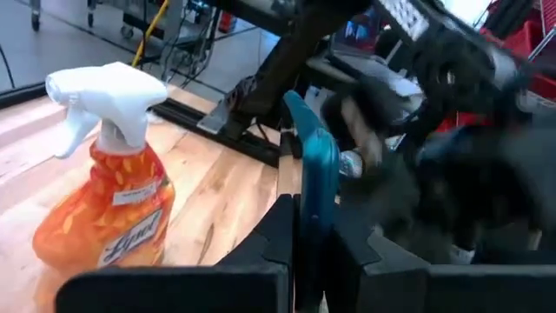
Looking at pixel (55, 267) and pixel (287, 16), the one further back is pixel (287, 16).
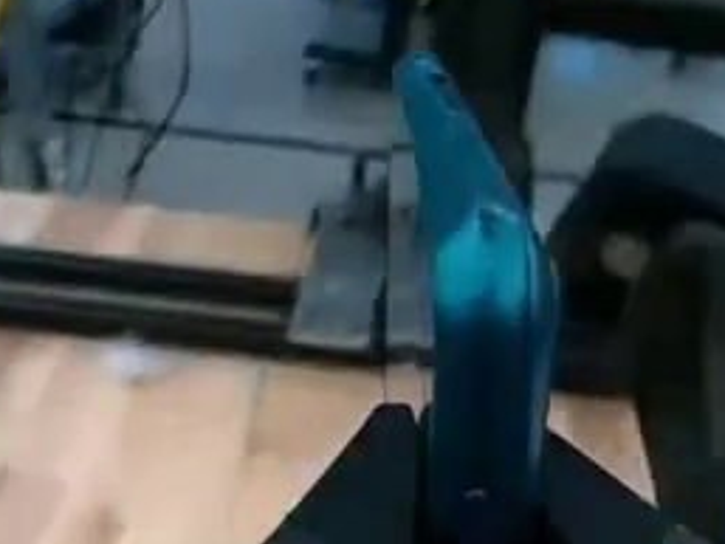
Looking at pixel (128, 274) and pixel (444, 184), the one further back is pixel (128, 274).
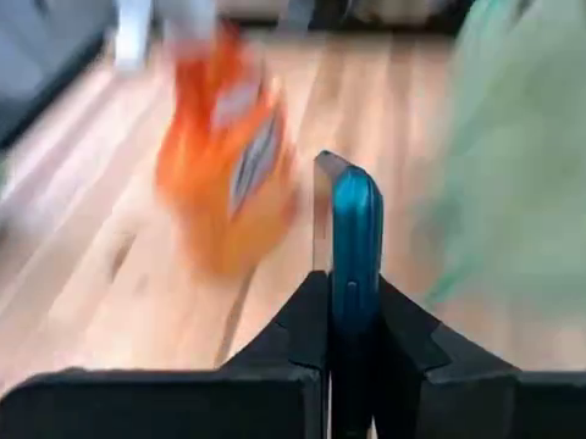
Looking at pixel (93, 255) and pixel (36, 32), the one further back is pixel (36, 32).
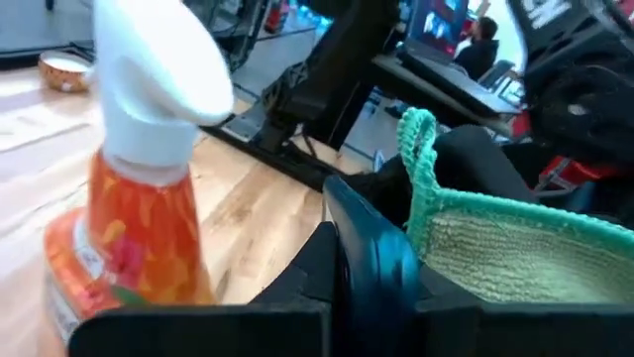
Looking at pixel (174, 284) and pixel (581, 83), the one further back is pixel (581, 83).
